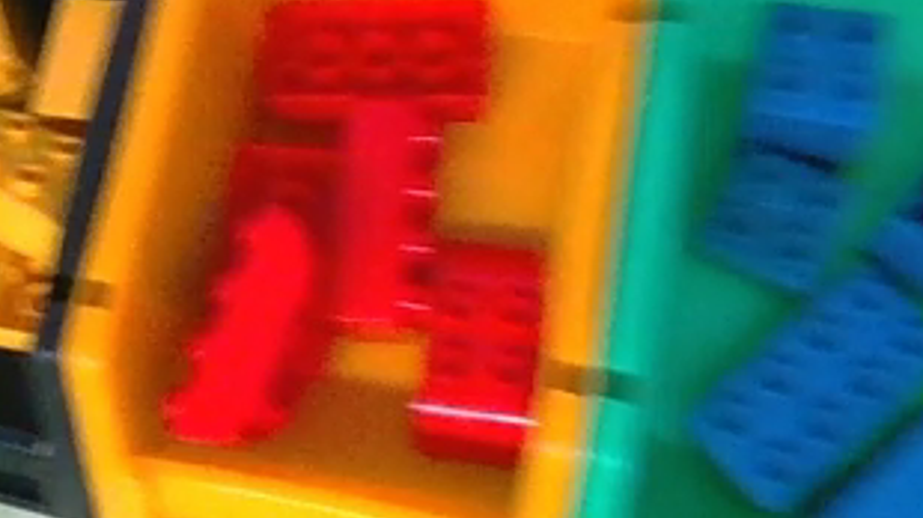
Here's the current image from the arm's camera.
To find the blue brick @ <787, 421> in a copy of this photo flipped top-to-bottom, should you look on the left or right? Right
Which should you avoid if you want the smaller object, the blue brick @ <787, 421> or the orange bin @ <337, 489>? The orange bin
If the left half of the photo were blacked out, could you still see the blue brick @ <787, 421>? Yes
